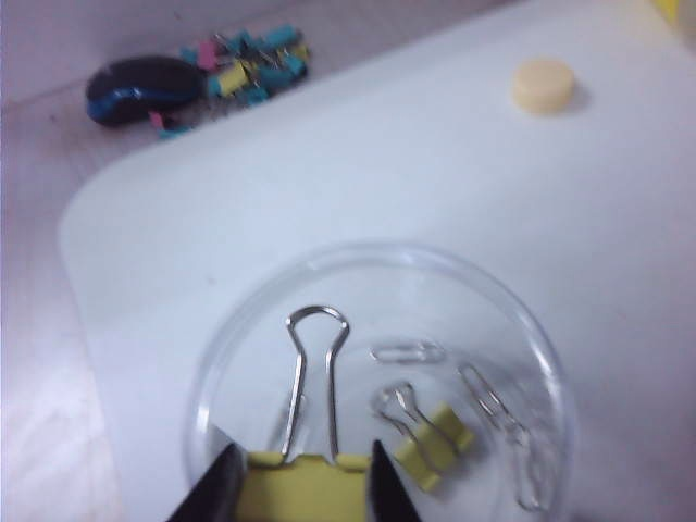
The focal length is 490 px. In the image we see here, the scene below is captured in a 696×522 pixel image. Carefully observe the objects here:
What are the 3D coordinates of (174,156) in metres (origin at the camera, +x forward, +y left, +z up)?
(0.304, 0.110, 0.063)

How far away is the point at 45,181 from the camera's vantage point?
0.41 metres

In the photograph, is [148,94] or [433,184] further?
[148,94]

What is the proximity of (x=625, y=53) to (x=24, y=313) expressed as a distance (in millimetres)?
408

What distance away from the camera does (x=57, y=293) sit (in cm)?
33.4

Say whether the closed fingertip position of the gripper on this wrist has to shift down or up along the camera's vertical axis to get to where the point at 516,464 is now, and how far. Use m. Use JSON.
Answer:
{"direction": "down", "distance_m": 0.034}

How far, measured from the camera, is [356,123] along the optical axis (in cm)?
29.3

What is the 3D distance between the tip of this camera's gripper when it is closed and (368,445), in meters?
0.10

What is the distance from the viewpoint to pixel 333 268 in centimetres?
23.5

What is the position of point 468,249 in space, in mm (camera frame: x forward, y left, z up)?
(228, -52, 5)

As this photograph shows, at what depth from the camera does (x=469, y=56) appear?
1.021 feet

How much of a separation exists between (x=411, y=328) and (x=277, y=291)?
6.6cm

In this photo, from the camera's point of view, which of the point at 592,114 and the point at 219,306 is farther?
the point at 592,114

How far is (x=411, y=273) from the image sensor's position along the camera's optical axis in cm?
22.5

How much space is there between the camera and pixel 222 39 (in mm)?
468

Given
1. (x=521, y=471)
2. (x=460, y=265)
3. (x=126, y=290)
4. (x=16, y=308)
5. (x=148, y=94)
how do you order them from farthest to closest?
(x=148, y=94), (x=16, y=308), (x=126, y=290), (x=460, y=265), (x=521, y=471)

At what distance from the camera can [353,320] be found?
21.6 cm

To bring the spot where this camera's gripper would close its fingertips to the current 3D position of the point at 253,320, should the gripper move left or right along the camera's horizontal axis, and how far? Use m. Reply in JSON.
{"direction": "left", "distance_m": 0.037}

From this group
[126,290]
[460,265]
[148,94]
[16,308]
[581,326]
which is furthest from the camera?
[148,94]

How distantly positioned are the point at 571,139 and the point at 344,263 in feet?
0.44

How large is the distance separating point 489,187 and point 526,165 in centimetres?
2.3

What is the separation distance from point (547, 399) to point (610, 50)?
0.22 meters

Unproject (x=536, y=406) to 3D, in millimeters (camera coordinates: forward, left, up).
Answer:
(182, -67, -54)

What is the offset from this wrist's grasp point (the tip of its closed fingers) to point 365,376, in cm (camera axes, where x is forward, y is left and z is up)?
(10.4, -1.4, -1.0)

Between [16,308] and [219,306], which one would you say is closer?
[219,306]

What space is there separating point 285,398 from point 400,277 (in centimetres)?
7.3

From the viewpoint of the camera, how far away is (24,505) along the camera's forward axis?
253 millimetres
